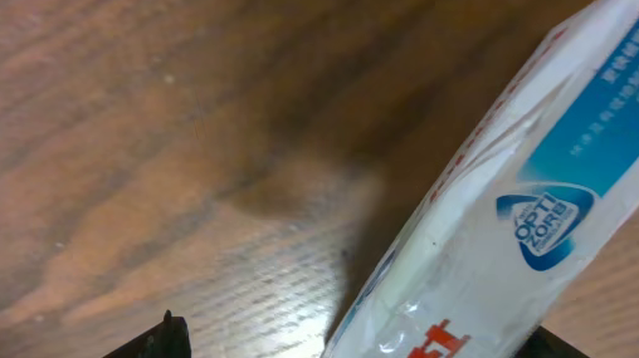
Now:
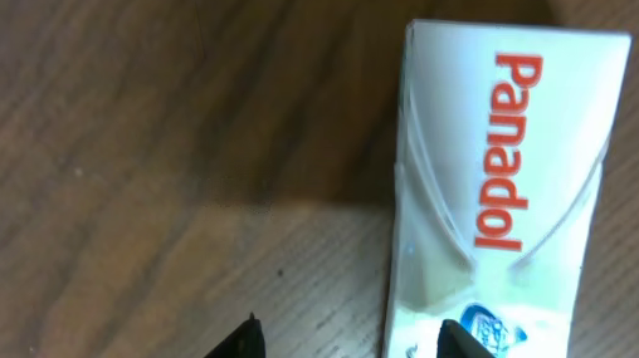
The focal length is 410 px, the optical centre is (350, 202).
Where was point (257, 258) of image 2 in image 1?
[326, 228]
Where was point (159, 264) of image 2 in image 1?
[221, 201]
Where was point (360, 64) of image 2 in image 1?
[509, 66]
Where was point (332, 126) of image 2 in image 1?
[455, 120]
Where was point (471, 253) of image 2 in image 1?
moved
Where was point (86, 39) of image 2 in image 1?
out of view
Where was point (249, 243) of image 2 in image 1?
[324, 210]
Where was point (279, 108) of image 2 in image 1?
[407, 83]
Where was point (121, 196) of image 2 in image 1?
[206, 119]
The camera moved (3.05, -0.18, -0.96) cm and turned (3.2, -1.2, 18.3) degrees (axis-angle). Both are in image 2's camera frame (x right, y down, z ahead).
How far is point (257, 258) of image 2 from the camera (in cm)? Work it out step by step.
Match in image 1: (326, 228)
Lens distortion: small
With the camera's turn undone = (326, 228) rotated by (-3.2, 1.2, -18.3) degrees = (347, 256)
Shift in x = 347 - 257 = 90 px
Pixels from centre = 347 - 350 = -3 px
Depth = (focal length * move right - pixels from centre * move ahead) / shift = (410 * 3.05 - (-3) * (-0.96)) / 90 = (1250.5 - 2.88) / 90 = 1247.62 / 90 = 13.9 cm
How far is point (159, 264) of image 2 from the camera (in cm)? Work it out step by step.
Match in image 1: (221, 201)
Lens distortion: small
With the camera's turn undone = (221, 201) rotated by (-3.2, 1.2, -18.3) degrees = (240, 263)
Shift in x = 240 - 159 = 81 px
Pixels from centre = 240 - 350 = -110 px
Depth = (focal length * move right - pixels from centre * move ahead) / shift = (410 * 3.05 - (-110) * (-0.96)) / 81 = (1250.5 - 105.6) / 81 = 1144.9 / 81 = 14.1 cm
